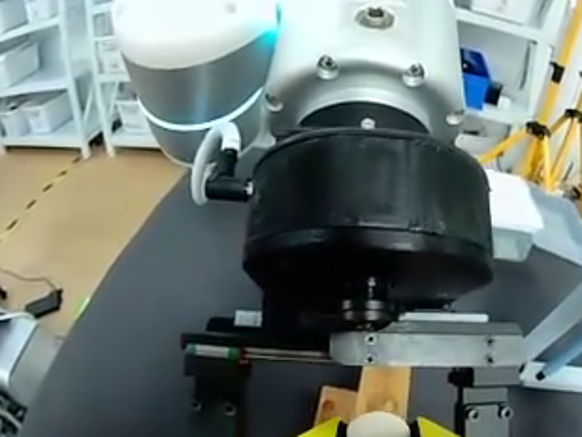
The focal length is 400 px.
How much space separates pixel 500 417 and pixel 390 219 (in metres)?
0.108

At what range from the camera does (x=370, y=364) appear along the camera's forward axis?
12.8 cm

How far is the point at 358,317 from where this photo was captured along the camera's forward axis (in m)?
0.099

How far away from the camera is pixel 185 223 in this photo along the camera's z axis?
55.2 centimetres

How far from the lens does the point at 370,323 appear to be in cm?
10.3

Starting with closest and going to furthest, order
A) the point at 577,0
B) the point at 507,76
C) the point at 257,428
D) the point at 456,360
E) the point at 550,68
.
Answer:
1. the point at 456,360
2. the point at 257,428
3. the point at 577,0
4. the point at 550,68
5. the point at 507,76

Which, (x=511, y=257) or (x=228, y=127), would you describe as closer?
(x=228, y=127)

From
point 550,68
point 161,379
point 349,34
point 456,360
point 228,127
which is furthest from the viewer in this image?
point 550,68

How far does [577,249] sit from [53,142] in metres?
3.005

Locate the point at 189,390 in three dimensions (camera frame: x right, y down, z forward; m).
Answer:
(-0.104, 0.158, 0.349)

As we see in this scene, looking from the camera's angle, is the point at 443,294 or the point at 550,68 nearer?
the point at 443,294

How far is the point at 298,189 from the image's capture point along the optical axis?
9.0 centimetres

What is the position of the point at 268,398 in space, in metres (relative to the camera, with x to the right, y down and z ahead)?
(-0.026, 0.163, 0.341)

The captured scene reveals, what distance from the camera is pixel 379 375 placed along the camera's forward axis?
0.262 meters

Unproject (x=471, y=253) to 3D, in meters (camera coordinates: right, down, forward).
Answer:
(0.040, 0.007, 0.083)

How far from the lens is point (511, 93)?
1.834m

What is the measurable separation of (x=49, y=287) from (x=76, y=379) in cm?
143.0

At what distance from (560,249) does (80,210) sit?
2.135 metres

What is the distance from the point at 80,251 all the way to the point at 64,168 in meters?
0.964

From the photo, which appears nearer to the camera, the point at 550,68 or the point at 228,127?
the point at 228,127

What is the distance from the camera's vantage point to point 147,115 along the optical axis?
27.1 centimetres

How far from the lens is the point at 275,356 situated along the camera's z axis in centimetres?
14.9

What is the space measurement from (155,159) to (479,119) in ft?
6.128
